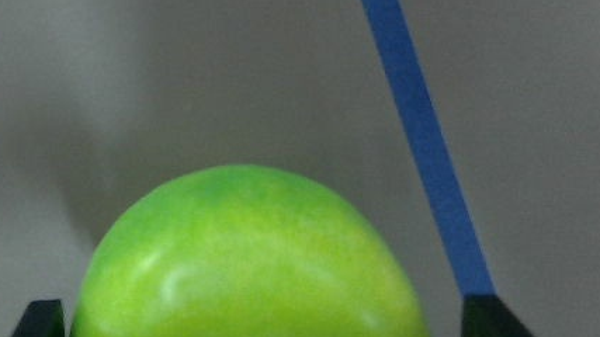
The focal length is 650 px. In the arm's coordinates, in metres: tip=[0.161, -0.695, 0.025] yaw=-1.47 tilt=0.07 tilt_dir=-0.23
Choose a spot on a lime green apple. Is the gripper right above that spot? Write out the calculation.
Lime green apple: at (240, 292)
Spot straight below the gripper: (259, 311)
Offset right in the image ≈ -0.006 m
Offset up in the image ≈ 0.014 m
Image right, in the arm's axes = (cos(yaw), sin(yaw)) = (cos(-1.47), sin(-1.47)) = (0.101, -0.995)
Image up, in the arm's axes = (-sin(yaw), cos(yaw)) = (0.995, 0.101)
Move = offset right × image right + offset up × image up = -0.006 × (0.101, -0.995) + 0.014 × (0.995, 0.101) = (0.013, 0.007) m
Goal = tip + move = (0.161, -0.695) + (0.013, 0.007) = (0.174, -0.688) m
Length of the move = √(0.013² + 0.007²) = 0.015 m
Lined up (within 0.02 m)? 0.015 < 0.02, so yes
